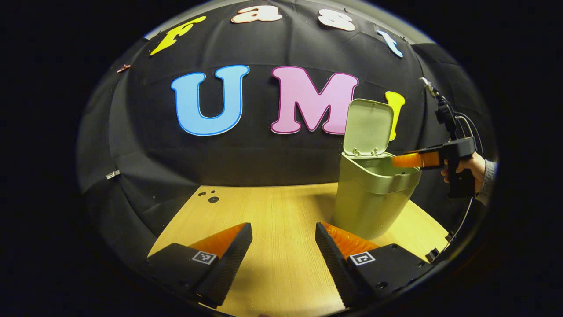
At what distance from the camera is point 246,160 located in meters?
0.59

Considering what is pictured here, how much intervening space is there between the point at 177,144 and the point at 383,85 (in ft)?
3.29

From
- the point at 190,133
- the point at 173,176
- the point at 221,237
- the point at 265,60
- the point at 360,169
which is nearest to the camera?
the point at 221,237

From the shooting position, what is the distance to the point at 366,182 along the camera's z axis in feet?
0.87

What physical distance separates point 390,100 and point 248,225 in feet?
2.59

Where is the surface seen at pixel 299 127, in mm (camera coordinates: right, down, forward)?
(69, -154, 528)

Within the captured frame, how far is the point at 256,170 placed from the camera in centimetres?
62.9

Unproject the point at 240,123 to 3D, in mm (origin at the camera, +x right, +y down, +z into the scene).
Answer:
(-157, -167, 496)

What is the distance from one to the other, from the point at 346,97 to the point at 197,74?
1.950ft

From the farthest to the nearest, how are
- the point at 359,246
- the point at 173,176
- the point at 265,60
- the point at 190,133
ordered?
1. the point at 173,176
2. the point at 190,133
3. the point at 265,60
4. the point at 359,246

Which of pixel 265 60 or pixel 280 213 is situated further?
pixel 280 213

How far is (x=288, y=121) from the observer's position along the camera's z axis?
0.51m

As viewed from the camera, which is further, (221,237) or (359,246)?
(221,237)

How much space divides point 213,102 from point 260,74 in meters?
0.20

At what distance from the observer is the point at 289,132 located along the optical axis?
53.3cm

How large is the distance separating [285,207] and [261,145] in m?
0.30

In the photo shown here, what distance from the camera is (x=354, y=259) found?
0.204 ft

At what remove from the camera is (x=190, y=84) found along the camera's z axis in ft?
1.21

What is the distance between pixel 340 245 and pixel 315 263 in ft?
1.03

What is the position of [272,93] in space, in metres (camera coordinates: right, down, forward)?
(-0.035, -0.281, 0.446)

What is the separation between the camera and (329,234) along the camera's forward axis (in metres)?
0.11

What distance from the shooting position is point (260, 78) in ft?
1.34

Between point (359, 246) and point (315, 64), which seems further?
point (315, 64)
